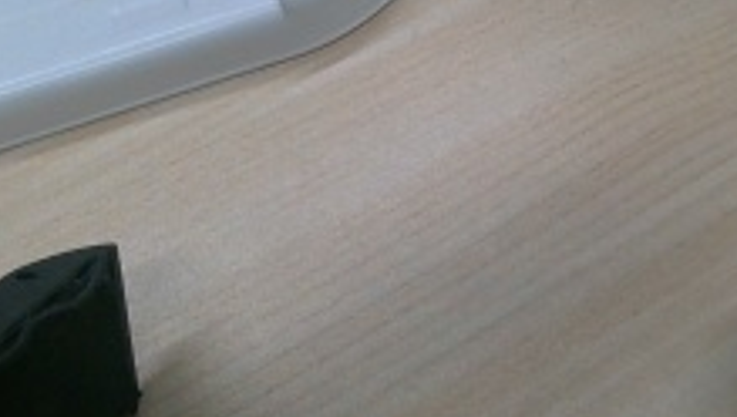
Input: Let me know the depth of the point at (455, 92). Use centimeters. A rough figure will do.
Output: 12 centimeters
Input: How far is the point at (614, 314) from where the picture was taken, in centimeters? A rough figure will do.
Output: 10 centimeters
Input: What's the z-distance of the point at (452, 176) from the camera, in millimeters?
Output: 111 millimeters
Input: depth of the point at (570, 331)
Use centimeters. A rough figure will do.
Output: 10 centimeters
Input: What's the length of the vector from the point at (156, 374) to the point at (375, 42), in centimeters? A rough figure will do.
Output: 6 centimeters
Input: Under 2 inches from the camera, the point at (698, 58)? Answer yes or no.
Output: No
